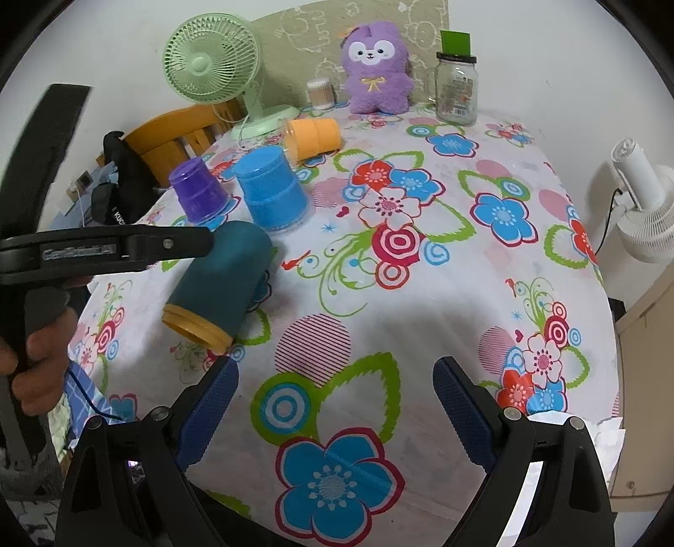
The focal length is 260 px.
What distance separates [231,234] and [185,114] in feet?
2.352

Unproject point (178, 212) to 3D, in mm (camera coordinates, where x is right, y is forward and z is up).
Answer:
(-259, 360, 125)

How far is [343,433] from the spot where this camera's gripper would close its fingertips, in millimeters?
64

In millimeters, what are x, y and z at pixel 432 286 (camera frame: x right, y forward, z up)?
(79, 201, 1)

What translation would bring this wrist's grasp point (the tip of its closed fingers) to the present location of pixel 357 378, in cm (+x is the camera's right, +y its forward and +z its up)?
(1.4, 4.4, -2.6)

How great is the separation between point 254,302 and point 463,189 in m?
0.259

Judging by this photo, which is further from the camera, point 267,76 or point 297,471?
point 267,76

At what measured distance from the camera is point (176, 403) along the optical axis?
2.82 inches

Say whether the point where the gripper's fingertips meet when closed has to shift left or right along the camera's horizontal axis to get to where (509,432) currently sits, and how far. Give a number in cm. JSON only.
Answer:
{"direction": "right", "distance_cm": 5.2}

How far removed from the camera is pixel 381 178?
0.294 meters

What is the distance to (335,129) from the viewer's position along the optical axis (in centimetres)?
32.2

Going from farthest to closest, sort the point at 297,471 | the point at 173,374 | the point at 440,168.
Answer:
the point at 440,168
the point at 173,374
the point at 297,471

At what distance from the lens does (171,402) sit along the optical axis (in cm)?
18.3

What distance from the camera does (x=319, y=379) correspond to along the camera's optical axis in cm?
17.7

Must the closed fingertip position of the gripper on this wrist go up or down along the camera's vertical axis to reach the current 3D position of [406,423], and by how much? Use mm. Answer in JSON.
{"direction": "down", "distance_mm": 52}

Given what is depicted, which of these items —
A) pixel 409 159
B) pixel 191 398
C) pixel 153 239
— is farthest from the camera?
pixel 409 159

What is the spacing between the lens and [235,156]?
43.3 centimetres

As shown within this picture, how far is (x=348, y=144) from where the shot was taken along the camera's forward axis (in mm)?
364

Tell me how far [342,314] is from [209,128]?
0.782 m

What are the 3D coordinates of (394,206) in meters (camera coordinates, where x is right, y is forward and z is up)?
(0.063, 0.260, 0.087)

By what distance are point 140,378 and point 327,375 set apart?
200 mm

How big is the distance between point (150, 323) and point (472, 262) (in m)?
0.338

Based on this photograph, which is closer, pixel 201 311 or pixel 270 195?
pixel 201 311

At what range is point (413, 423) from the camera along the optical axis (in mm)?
148

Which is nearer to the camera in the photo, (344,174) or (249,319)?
(249,319)

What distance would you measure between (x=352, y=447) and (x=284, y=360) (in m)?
0.082

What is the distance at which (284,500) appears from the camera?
0.130m
